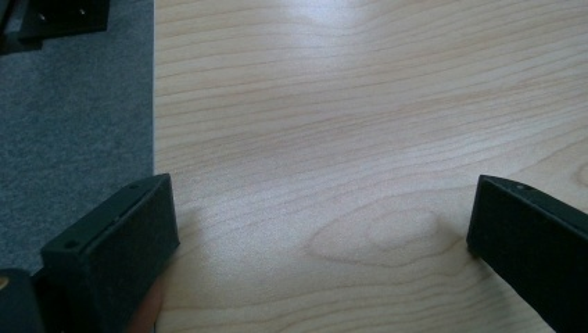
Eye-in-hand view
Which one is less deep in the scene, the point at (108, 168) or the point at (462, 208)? The point at (462, 208).
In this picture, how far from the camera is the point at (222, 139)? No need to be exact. 11 centimetres.
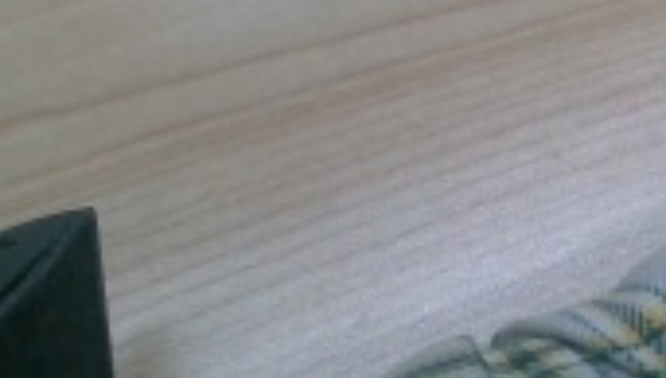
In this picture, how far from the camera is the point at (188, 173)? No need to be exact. 12 centimetres.
